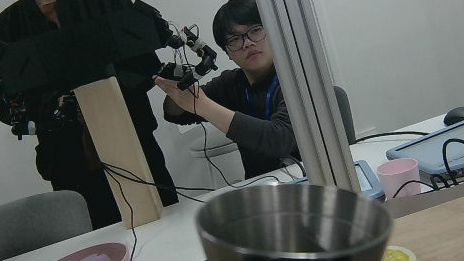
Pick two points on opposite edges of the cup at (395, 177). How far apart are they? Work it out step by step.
Actual span ≈ 6.6 cm
Edges: (380, 180), (418, 175)
Span in pixels = √((418 - 380)² + (180 - 175)²) = 38 px
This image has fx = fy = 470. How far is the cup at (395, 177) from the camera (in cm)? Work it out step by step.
Distance = focal length · actual span / span in pixels = 470 · 6.6 / 38 = 81.6 cm
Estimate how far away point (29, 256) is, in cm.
126.2
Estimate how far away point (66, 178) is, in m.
1.596
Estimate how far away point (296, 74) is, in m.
0.583
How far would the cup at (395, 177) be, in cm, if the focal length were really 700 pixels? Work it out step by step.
Distance = focal length · actual span / span in pixels = 700 · 6.6 / 38 = 121.6 cm
